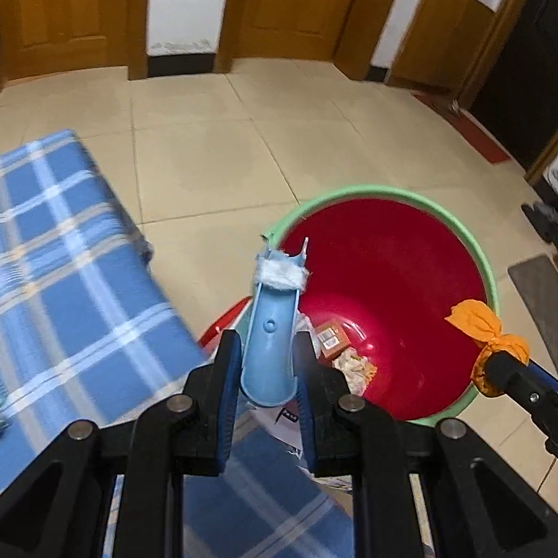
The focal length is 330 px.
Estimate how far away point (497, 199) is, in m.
1.437
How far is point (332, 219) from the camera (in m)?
0.343
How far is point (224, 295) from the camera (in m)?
0.833
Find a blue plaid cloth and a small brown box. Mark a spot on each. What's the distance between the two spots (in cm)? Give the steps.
Blue plaid cloth: pixel (33, 252), depth ≈ 20.1 cm
Small brown box: pixel (332, 335), depth ≈ 44.4 cm
Gap in the image plane ≈ 28.6 cm
Depth gap = 44.4 - 20.1 = 24.3 cm
Total distance = sqrt(gap in the image plane^2 + depth gap^2) = sqrt(28.6^2 + 24.3^2) = 37.5 cm
